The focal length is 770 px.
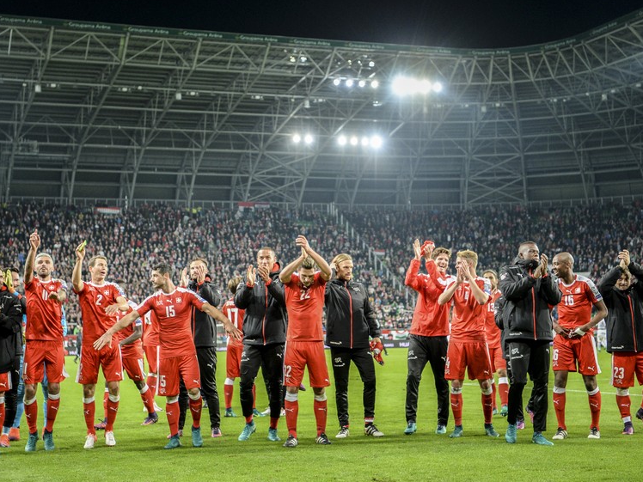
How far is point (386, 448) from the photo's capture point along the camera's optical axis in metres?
9.93

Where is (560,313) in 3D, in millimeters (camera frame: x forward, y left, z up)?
(11199, -3432, -1039)

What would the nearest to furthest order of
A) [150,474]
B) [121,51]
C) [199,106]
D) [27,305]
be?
[150,474], [27,305], [121,51], [199,106]

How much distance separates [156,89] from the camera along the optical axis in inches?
1483

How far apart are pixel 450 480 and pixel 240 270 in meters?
39.2

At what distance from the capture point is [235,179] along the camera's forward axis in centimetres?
5144

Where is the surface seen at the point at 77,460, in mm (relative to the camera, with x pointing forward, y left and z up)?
(9567, 3039, -2734)

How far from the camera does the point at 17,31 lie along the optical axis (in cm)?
3206

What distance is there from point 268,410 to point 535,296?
6939 millimetres

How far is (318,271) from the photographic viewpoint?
11.1 metres

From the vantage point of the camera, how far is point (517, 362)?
10.2 meters

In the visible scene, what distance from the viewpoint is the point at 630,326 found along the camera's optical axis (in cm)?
1133

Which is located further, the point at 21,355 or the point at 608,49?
the point at 608,49

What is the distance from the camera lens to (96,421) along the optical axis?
1370cm

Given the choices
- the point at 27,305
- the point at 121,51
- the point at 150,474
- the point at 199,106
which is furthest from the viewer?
the point at 199,106

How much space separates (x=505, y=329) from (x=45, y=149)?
1572 inches

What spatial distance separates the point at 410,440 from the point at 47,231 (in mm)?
37729

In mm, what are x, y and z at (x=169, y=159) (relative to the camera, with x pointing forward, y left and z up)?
(49412, 9749, 5247)

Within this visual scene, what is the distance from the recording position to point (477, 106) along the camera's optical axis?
4644 cm

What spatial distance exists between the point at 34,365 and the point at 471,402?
29.6 ft

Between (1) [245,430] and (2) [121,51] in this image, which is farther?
(2) [121,51]

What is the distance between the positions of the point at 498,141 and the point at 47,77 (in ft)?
96.6
